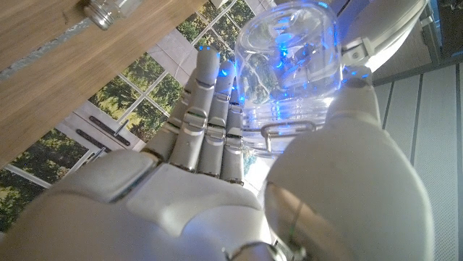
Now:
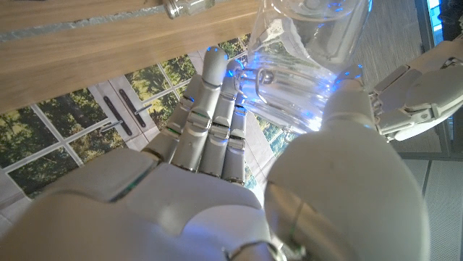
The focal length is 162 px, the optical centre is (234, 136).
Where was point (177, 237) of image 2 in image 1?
moved
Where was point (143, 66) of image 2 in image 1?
[104, 83]
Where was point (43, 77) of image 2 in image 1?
[0, 139]
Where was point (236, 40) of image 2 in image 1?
[195, 15]
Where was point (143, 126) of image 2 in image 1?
[128, 144]
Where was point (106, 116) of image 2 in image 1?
[87, 148]
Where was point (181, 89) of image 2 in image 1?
[153, 92]
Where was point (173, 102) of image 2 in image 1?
[150, 109]
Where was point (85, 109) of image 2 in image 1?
[63, 150]
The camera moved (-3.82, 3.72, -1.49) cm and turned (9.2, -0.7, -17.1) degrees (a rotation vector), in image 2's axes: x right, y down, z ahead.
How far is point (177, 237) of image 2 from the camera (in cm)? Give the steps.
Same point in image 1: it moved, so can't triangulate
Estimated depth ≈ 5.4 cm
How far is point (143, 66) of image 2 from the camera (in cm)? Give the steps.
Same point in image 1: (104, 83)
Lens distortion: small, but non-square pixels can throw off triangulation
Estimated depth ≈ 53.4 cm
